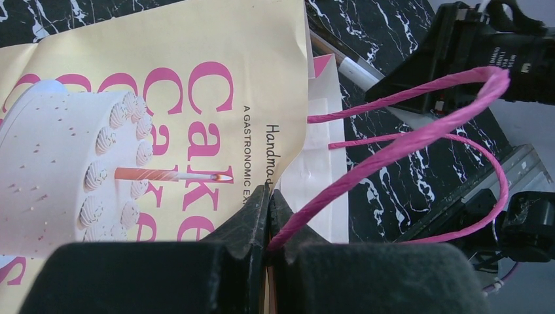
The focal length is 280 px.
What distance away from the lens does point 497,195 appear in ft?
1.747

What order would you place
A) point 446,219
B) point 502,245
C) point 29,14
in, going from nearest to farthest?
point 29,14 → point 502,245 → point 446,219

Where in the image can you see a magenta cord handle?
(406,140)

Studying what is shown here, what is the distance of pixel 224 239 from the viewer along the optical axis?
0.268 feet

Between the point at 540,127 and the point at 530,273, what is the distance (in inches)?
11.39

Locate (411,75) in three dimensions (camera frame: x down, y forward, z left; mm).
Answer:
(-88, 292, -145)

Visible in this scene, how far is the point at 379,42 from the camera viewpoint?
0.513 meters

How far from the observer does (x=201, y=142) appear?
0.166 metres

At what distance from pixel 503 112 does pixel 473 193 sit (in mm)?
222

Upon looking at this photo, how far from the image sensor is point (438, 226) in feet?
1.505

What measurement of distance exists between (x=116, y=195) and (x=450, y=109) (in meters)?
0.288

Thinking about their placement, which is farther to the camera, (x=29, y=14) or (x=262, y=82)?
(x=29, y=14)

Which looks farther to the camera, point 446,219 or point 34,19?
point 446,219

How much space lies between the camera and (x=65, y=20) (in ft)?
1.088

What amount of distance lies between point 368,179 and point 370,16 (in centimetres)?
31.1

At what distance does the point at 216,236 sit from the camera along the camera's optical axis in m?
0.085

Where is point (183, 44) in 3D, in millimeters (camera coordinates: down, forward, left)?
(-71, 173, 55)

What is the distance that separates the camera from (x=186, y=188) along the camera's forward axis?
15.9 cm
